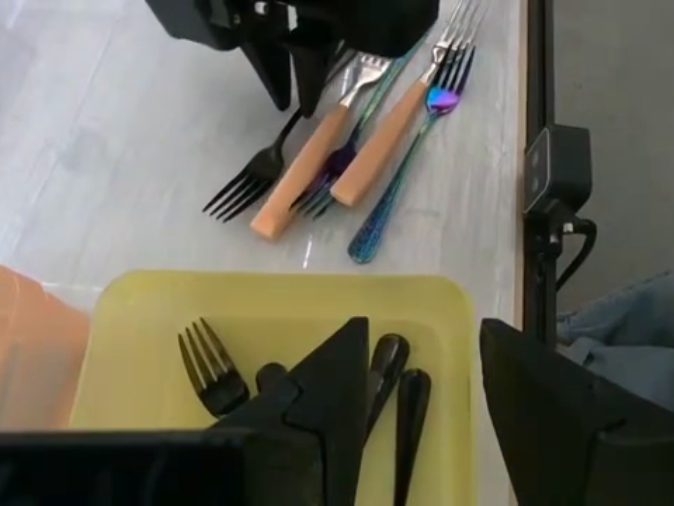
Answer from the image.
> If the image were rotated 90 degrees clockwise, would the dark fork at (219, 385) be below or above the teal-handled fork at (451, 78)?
above
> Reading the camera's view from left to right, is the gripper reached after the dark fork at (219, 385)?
yes
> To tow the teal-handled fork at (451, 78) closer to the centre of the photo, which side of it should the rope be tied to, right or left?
left
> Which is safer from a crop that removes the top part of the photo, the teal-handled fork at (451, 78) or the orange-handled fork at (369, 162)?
the orange-handled fork
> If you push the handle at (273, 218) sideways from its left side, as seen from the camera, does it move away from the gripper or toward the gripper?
toward the gripper
